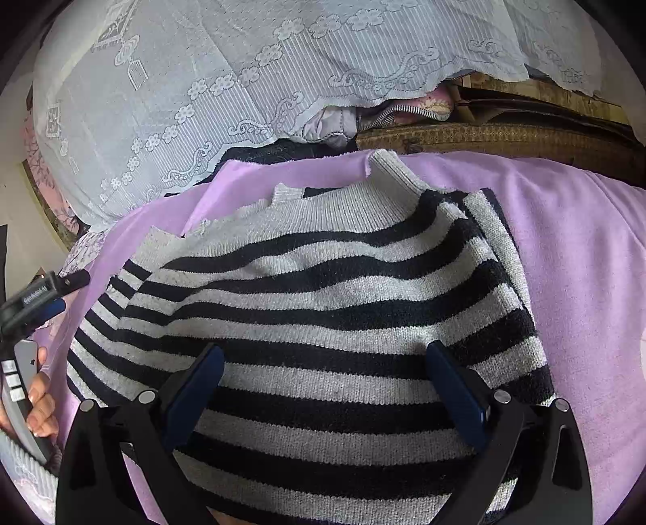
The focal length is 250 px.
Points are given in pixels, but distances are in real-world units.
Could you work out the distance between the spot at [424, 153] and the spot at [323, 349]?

21 cm

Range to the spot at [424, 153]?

21 cm

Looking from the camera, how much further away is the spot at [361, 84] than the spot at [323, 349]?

17 cm

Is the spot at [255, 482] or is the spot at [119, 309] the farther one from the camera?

the spot at [119, 309]

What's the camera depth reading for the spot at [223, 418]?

11 cm

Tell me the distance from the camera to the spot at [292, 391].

11 cm

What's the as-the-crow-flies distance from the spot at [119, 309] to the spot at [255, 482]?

26 cm

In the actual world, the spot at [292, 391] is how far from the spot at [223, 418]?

4 cm

